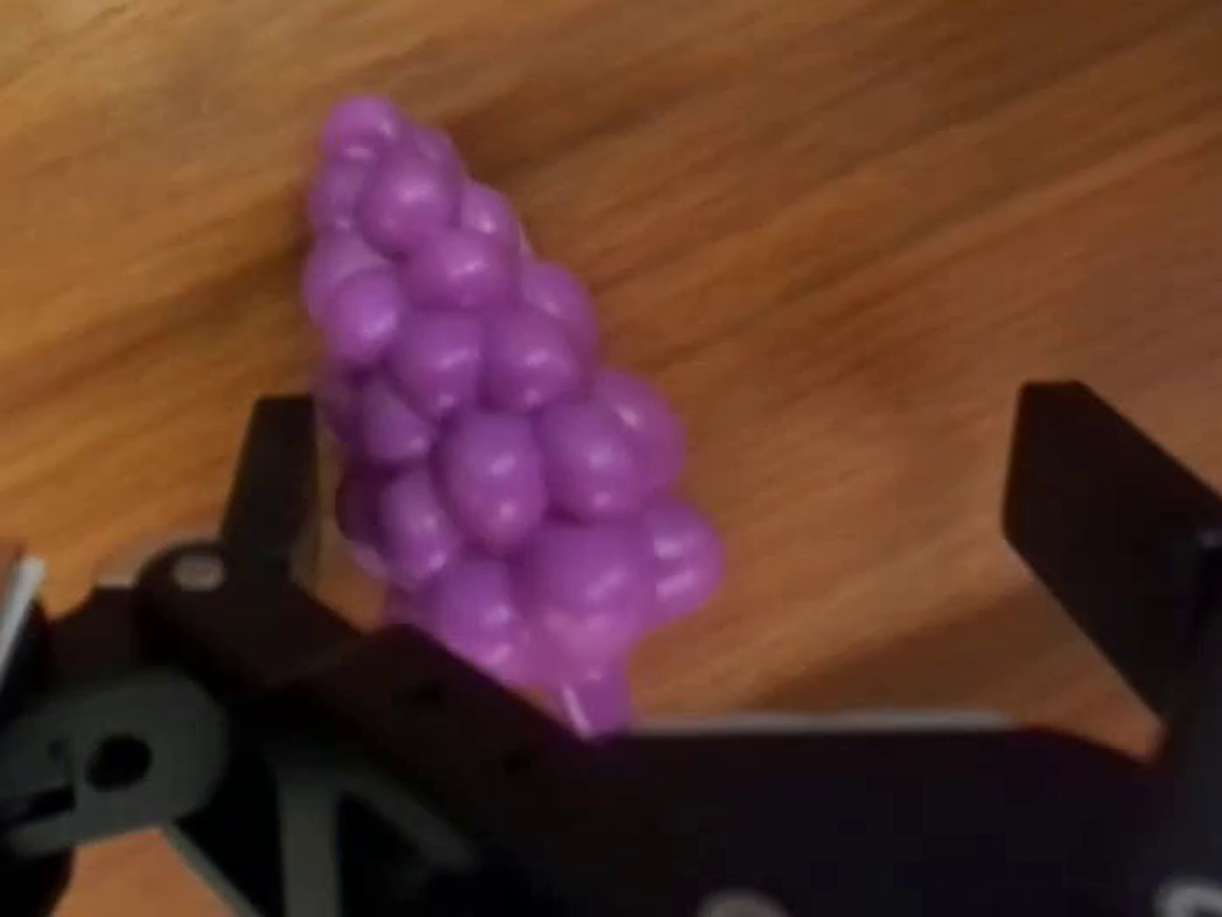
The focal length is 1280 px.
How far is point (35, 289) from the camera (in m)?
0.176
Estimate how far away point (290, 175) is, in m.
0.174
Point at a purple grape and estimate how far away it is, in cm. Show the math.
Position in the image: (435, 360)
Edges: (435, 313), (435, 420)
Apparent span = 420 - 313 = 107 px
Actual span ~ 1.3 cm
Distance = focal length * actual span / apparent span = 1280 * 1.3 / 107 = 15.6 cm
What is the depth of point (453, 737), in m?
0.086
